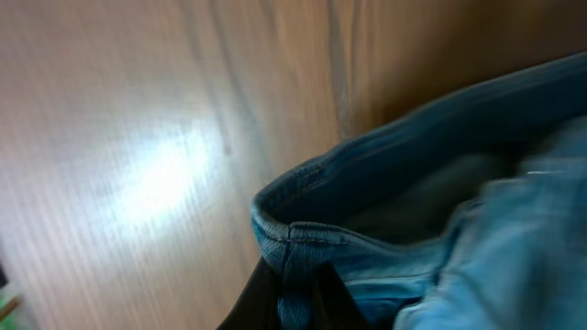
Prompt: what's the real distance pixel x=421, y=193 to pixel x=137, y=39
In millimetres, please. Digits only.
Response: 207

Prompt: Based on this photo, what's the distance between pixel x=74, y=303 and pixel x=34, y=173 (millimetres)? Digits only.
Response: 106

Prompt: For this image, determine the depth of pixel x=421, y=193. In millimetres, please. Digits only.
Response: 199

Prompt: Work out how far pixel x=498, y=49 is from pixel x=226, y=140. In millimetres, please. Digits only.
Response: 182

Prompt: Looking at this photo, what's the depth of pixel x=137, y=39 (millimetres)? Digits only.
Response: 183

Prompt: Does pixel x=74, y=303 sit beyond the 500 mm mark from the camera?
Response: No.

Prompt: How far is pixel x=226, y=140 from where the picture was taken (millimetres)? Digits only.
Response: 198

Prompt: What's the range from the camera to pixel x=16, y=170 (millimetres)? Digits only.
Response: 204

